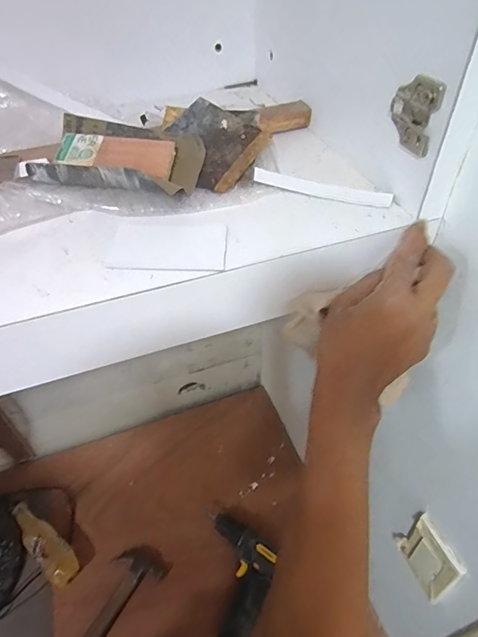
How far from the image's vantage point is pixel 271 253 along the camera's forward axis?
1.108 feet

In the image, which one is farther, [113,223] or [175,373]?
[175,373]

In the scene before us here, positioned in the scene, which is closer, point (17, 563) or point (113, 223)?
point (113, 223)

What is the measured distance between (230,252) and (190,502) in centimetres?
76.4

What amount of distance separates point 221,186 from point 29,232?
0.568 ft

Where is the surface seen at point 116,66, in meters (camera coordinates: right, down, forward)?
(-0.156, -0.321, 0.542)

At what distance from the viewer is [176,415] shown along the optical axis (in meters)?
1.101

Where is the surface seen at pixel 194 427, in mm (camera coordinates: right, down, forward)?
(-112, 274, 1066)

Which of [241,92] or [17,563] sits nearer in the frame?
[241,92]

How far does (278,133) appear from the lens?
48.2 cm

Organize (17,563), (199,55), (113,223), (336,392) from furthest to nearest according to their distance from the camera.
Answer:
(17,563) → (199,55) → (113,223) → (336,392)

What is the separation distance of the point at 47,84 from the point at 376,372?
1.763ft

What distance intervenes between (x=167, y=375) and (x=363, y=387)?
0.765m

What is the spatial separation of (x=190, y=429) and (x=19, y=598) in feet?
1.548

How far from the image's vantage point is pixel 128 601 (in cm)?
82.3

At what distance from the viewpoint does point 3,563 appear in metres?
0.857

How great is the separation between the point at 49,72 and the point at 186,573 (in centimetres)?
88.3

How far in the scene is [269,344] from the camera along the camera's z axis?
1.027m

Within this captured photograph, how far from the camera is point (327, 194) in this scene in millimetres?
398

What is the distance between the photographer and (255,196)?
396 millimetres

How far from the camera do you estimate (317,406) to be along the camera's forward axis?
34.3cm

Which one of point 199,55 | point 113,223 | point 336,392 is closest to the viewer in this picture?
point 336,392

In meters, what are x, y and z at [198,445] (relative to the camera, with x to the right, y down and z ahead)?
(-0.098, 0.309, 1.033)
